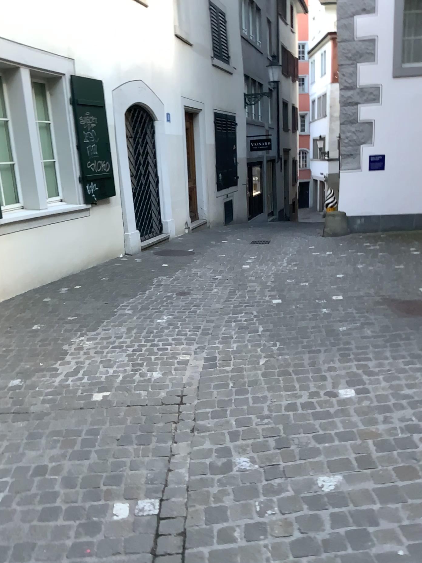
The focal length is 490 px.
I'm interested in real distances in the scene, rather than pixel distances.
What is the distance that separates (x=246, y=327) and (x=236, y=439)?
1720mm

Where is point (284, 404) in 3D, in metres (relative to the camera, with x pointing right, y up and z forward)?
(0.42, -0.70, 2.77)

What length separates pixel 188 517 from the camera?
198cm

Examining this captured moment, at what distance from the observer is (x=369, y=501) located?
192cm

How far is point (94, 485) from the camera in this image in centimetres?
221

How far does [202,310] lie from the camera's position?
4697mm

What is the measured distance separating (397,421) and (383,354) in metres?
0.87

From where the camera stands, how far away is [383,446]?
89.4 inches

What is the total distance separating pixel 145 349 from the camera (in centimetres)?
380

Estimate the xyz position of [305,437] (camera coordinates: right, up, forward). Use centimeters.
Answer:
(47, -77, 243)

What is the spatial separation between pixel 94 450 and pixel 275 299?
108 inches

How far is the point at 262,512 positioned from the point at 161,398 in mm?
1197

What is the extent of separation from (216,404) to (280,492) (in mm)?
877

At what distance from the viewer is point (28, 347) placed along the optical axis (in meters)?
3.93

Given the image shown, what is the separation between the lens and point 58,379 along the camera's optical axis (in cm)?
331

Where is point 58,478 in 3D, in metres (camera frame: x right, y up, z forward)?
(-0.70, -0.90, 2.26)

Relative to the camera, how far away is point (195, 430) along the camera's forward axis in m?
2.62

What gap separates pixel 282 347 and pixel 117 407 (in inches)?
51.7
